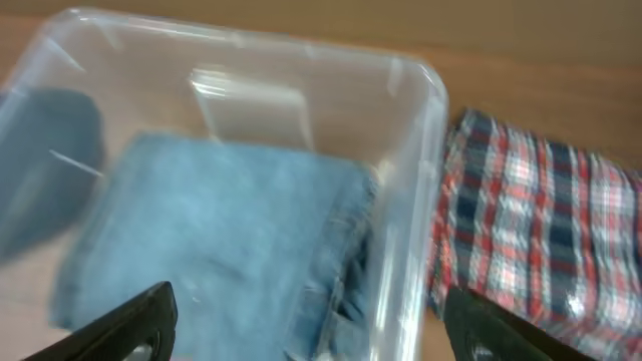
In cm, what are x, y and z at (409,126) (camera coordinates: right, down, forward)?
(6.3, -3.6, 22.4)

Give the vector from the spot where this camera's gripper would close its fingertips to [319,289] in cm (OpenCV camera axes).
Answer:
(0.1, 3.7, 11.8)

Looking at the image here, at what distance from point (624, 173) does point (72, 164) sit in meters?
0.448

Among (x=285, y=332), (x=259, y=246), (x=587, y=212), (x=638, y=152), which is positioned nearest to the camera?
(x=285, y=332)

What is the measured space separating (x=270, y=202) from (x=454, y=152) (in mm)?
165

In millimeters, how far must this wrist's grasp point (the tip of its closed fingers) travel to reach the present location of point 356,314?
133

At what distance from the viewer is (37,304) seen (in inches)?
11.40

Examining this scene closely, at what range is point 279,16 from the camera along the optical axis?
367 millimetres

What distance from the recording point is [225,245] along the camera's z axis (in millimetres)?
241

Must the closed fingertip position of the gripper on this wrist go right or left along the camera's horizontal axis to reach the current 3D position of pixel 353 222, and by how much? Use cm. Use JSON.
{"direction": "right", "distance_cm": 2.6}

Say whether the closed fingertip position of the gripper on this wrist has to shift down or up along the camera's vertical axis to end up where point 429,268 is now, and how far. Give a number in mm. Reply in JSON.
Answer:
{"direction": "down", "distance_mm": 30}

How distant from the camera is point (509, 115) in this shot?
0.344 meters

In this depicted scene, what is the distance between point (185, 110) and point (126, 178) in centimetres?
7.7

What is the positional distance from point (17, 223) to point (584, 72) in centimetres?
53.8

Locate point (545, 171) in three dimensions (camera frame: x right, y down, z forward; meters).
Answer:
(0.195, -0.006, 0.277)

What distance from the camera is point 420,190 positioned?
17.5cm

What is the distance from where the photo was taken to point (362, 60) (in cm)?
21.1

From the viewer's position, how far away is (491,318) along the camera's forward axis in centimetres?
7.2

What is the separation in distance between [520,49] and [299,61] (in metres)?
0.282

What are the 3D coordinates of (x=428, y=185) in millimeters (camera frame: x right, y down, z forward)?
(60, 3, 176)

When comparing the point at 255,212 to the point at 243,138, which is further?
the point at 243,138

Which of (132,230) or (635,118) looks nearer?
(132,230)

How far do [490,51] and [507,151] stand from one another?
0.507 feet

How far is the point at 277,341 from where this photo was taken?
0.683 ft

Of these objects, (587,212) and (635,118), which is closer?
(587,212)

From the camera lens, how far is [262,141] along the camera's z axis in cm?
30.6

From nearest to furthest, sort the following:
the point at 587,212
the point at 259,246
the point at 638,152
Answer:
the point at 259,246, the point at 587,212, the point at 638,152
